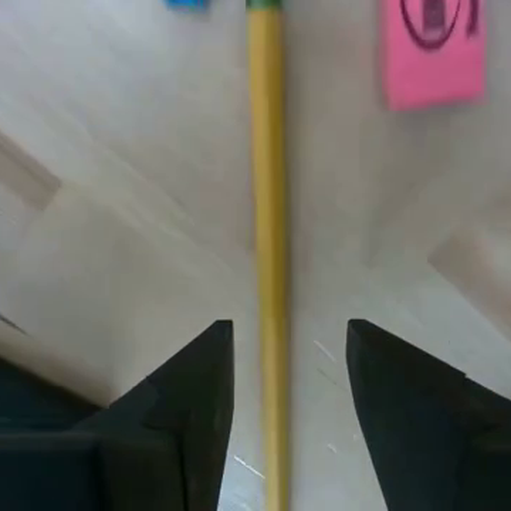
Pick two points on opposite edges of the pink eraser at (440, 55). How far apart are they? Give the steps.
Actual size ≈ 2.0 cm
Edge pixels: (379, 55), (483, 55)
Size in the image = 483 - 379 = 104 px
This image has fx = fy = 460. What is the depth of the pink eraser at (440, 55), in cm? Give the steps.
Distance from the camera = focal length * actual size / size in the image = 460 * 2.0 / 104 = 8.8 cm
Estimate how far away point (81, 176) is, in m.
0.109
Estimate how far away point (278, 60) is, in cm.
9.6
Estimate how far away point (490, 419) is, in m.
0.061
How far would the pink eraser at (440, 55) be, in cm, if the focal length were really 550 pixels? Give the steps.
Distance from the camera = focal length * actual size / size in the image = 550 * 2.0 / 104 = 10.6 cm
